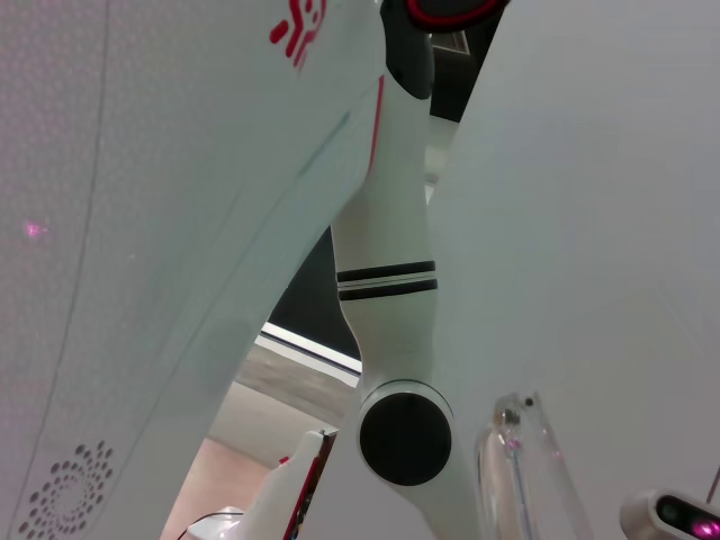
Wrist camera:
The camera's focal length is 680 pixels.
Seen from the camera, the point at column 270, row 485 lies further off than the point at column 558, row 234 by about 1128 millimetres.
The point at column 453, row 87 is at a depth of 3491 millimetres.
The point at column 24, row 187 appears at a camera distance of 162 millimetres.
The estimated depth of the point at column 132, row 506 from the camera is 271 millimetres.
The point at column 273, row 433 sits 3452 millimetres from the camera.
